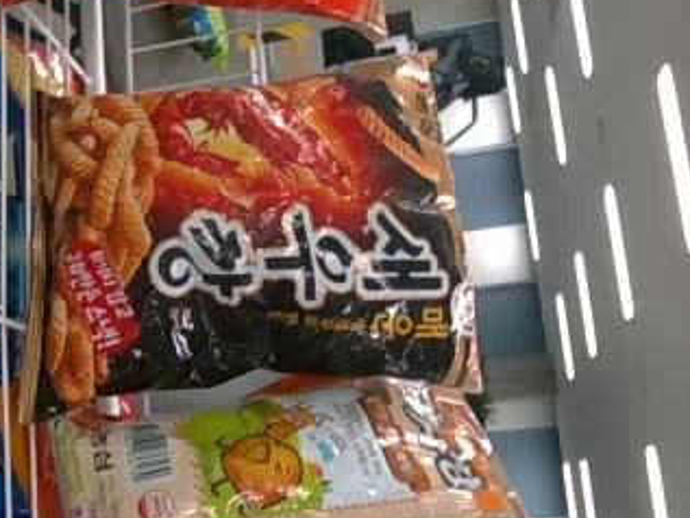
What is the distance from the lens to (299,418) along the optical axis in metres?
0.369

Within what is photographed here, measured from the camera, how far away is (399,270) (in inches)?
15.38

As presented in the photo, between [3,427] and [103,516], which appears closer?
[103,516]

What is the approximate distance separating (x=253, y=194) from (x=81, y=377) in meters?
0.109

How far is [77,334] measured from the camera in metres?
0.358

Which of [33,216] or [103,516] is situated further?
[33,216]

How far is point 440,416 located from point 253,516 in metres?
0.105

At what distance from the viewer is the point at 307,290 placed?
14.77 inches

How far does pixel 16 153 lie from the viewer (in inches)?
17.19

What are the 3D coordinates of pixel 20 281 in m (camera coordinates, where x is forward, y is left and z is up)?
(0.422, 0.165, -0.011)

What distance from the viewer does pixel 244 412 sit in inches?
14.55

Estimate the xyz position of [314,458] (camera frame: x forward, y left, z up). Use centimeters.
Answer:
(35.6, 1.3, -8.4)

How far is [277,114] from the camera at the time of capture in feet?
1.293

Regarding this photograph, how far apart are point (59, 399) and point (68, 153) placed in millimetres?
113

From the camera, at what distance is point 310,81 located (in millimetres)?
411

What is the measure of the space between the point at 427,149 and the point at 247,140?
9.0cm

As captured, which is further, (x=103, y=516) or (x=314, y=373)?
(x=314, y=373)

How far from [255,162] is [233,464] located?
0.437 ft

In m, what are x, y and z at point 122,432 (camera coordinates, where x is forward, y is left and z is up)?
(0.347, 0.093, -0.073)

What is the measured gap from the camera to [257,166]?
0.383 metres
